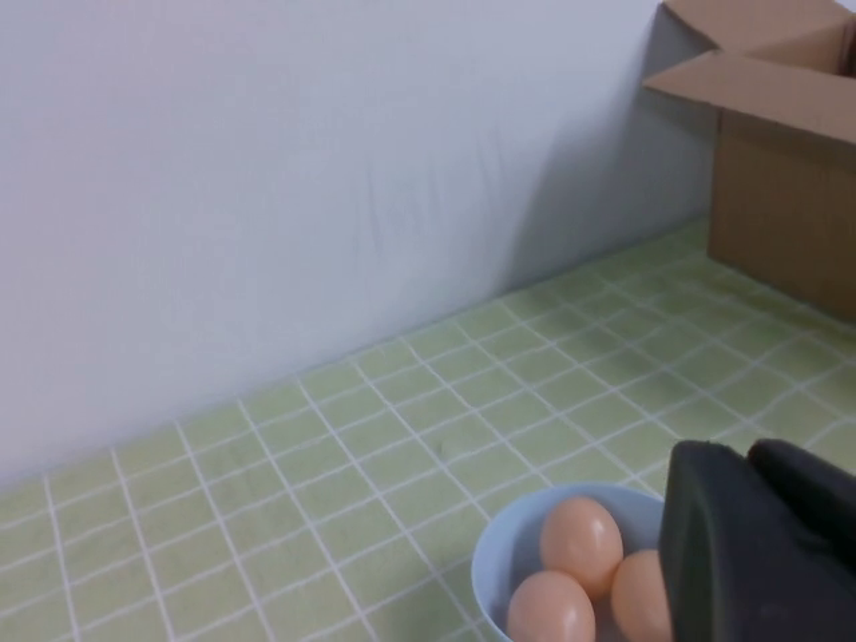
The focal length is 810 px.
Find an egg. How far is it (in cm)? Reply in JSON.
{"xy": [581, 535], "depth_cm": 42.7}
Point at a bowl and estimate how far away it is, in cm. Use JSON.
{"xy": [506, 558], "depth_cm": 43.3}
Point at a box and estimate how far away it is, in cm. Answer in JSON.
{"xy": [800, 181], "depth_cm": 63.5}
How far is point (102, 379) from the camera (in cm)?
60.0
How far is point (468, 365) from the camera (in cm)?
66.5
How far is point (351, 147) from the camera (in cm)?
61.9
